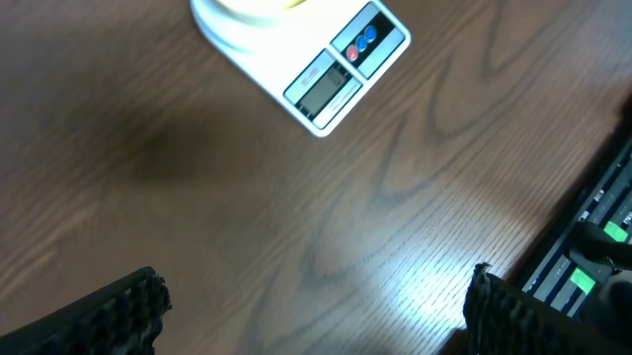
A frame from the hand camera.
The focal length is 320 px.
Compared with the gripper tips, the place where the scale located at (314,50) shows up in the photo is higher.
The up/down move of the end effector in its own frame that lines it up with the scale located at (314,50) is 0.04 meters up.
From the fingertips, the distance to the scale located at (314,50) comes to 0.28 meters.
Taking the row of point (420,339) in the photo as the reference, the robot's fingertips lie above it.
